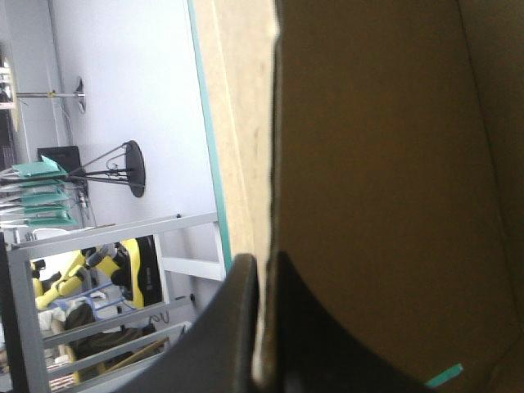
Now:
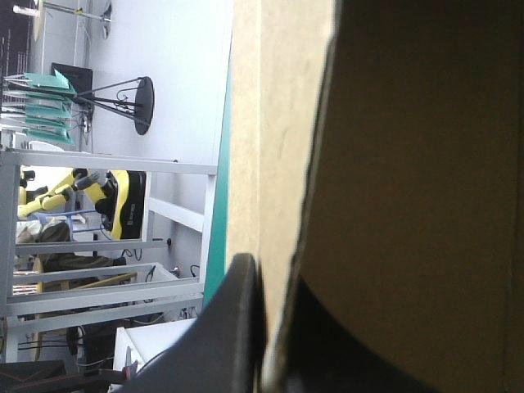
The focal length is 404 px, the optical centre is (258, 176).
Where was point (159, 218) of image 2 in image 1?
[176, 276]
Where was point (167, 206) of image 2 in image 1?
[181, 262]
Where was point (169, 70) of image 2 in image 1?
[151, 129]
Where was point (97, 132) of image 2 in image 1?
[96, 205]
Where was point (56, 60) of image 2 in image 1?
[40, 145]
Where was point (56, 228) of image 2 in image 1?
[79, 310]
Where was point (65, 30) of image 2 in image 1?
[44, 116]
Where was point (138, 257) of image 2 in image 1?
[166, 320]
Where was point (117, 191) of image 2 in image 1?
[129, 259]
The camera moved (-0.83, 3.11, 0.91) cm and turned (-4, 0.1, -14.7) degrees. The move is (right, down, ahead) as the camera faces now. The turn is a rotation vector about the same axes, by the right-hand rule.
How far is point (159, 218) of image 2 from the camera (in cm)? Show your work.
Match in image 1: (176, 276)
Lens distortion: small
With the camera's turn undone = (176, 276) rotated by (4, -0.1, 14.7) degrees = (157, 223)
Shift in y = 223 − 218 = 5 px, too small to triangulate
Depth ≈ 312.9 cm
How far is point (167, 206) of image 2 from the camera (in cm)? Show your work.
Match in image 1: (181, 262)
Lens distortion: small
With the camera's turn undone = (181, 262) rotated by (4, -0.1, 14.7) degrees = (166, 211)
Shift in y = 211 − 206 = 5 px, too small to triangulate
Depth ≈ 282.7 cm
